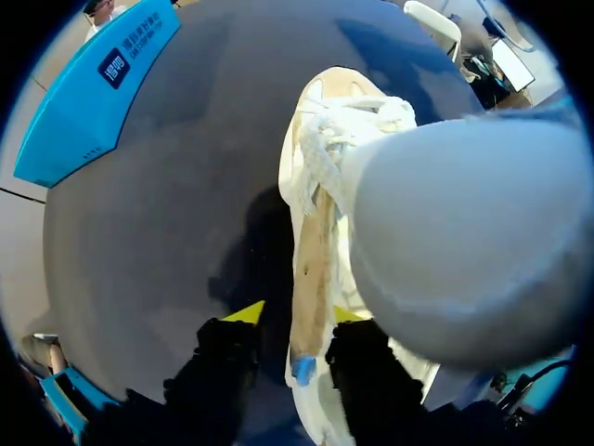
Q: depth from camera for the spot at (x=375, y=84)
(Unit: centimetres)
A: About 18.3 cm.
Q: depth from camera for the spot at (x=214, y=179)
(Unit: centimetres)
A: About 16.2 cm.
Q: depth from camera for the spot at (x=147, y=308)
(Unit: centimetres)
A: About 14.5 cm.
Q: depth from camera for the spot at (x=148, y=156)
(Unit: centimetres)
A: About 16.2 cm.
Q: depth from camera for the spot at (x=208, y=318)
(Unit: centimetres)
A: About 14.8 cm.
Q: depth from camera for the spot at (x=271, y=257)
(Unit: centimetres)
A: About 15.7 cm.
